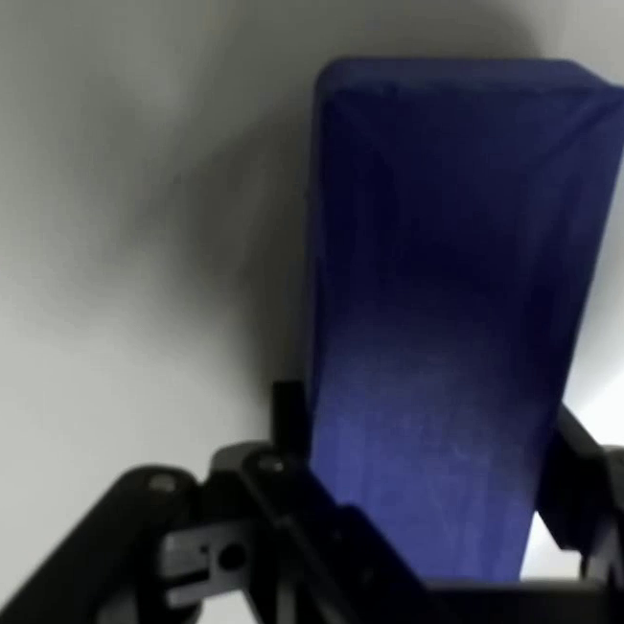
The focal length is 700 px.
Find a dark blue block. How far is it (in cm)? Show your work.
Position in the image: (465, 288)
Endpoints: (314, 313), (579, 323)
Span in the image = √((579 − 314)² + (323 − 313)²) = 265 px
Real span ≈ 5.0 cm
Distance = focal length × real span / span in the image = 700 × 5.0 / 265 = 13.2 cm
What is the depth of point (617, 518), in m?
0.102
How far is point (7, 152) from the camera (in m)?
0.152
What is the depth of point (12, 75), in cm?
14.5
